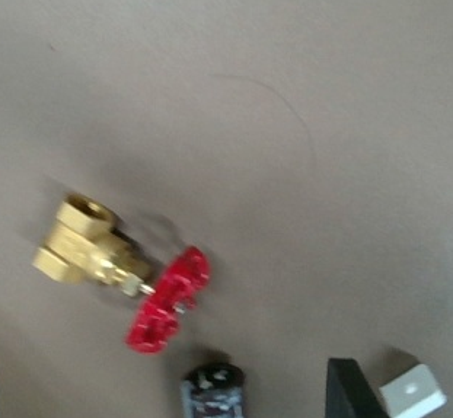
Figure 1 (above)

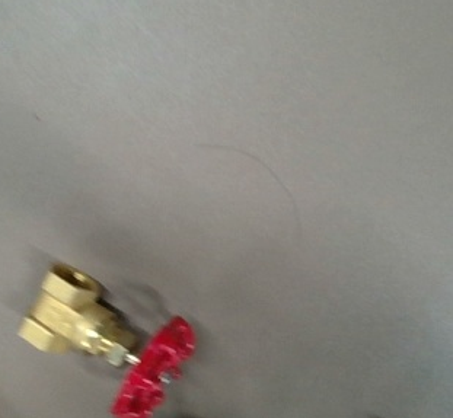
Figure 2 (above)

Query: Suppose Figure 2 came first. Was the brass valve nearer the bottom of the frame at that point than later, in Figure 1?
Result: yes
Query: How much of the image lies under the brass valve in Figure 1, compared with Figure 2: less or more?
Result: more
